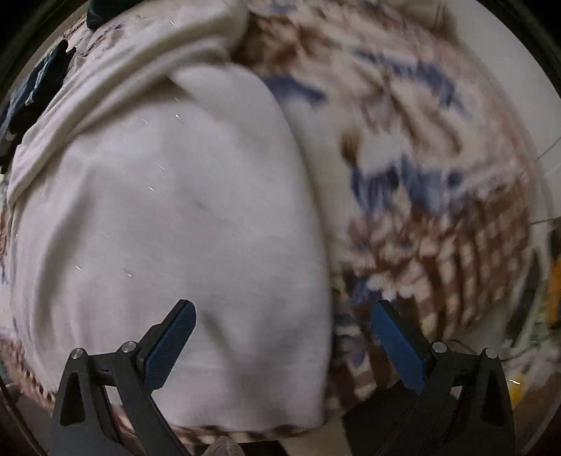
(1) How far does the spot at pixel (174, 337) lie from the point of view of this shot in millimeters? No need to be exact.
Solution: 84 millimetres
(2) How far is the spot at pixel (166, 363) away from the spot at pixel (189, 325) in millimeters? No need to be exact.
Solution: 30 millimetres
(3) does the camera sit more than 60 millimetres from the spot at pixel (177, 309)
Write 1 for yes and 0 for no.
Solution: 1
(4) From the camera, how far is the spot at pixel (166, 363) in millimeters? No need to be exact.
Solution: 72 millimetres
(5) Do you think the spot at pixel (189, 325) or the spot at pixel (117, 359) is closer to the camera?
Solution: The spot at pixel (117, 359)
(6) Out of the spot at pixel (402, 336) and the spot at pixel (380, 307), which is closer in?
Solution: The spot at pixel (402, 336)
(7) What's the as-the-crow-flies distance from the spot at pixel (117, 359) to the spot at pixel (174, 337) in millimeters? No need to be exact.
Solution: 32 millimetres
